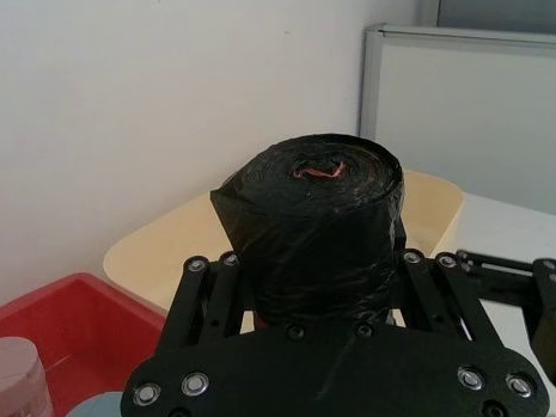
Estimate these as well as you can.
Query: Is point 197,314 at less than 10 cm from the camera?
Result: no
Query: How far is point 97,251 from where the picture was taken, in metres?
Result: ~0.493 m
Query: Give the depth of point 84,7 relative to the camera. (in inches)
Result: ~15.5 in
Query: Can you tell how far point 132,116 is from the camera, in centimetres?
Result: ~47.0 cm
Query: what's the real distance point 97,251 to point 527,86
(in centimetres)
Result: ~66.3 cm
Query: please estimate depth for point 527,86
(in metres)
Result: ~0.712 m
